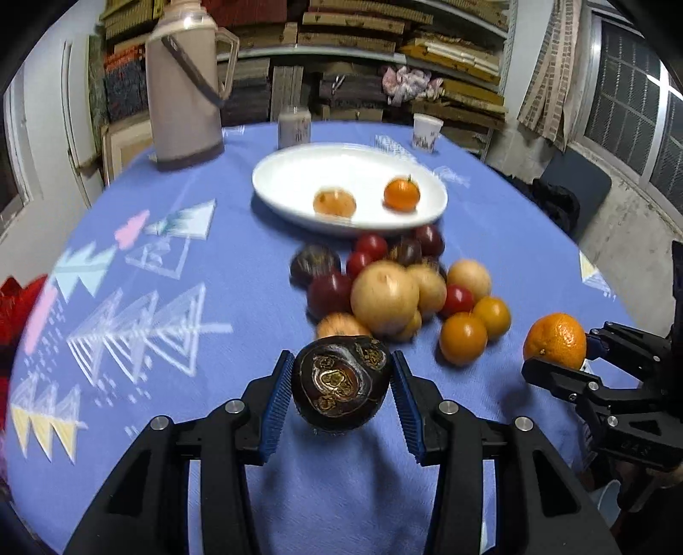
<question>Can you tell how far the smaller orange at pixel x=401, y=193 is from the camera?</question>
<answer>I'd estimate 0.296 m.</answer>
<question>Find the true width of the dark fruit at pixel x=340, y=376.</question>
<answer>roughly 0.041 m</answer>
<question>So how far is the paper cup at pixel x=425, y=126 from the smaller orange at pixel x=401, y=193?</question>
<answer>Straight line: 0.353 m.</answer>
